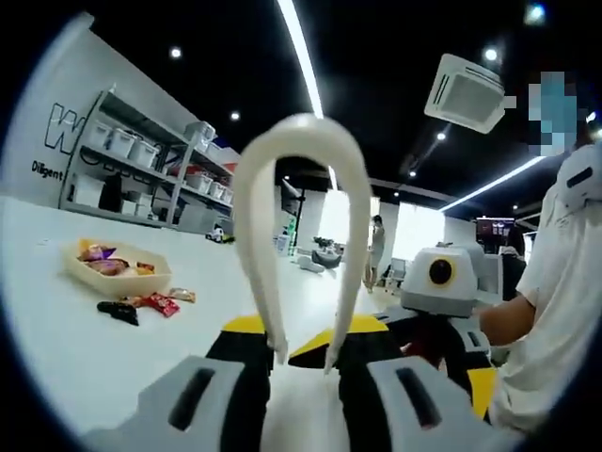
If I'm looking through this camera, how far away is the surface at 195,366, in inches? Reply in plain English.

That's 2.0 in.

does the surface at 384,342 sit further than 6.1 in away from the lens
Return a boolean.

False

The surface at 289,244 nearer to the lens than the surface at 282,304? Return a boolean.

False

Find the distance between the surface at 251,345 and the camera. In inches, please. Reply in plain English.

The surface at 251,345 sits about 2.9 in away.

